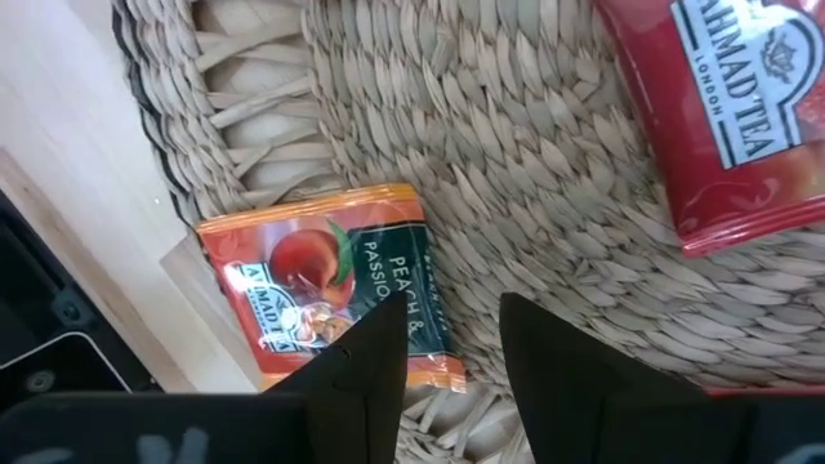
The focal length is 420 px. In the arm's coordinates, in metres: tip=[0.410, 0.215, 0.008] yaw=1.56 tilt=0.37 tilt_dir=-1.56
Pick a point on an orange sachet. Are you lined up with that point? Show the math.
Orange sachet: pixel (310, 290)
Going straight down, the gripper lands at: (462, 291)
Gap right in the image ≈ -0.045 m
Gap up in the image ≈ -0.004 m
Image right, in the arm's axes = (cos(yaw), sin(yaw)) = (cos(1.56), sin(1.56)) = (0.011, 1.000)
Image up, in the arm's axes = (-sin(yaw), cos(yaw)) = (-1.000, 0.011)
Move = gap right * image right + gap up * image up = -0.045 * (0.011, 1.000) + (-0.004) * (-1.000, 0.011) = (0.004, -0.045) m
Goal = tip + move = (0.410, 0.215) + (0.004, -0.045) = (0.414, 0.170) m
Length of the move = sqrt(0.004^2 + (-0.045)^2) = 0.045 m
Lined up (within 0.02 m)? 0.045 >= 0.02, so no
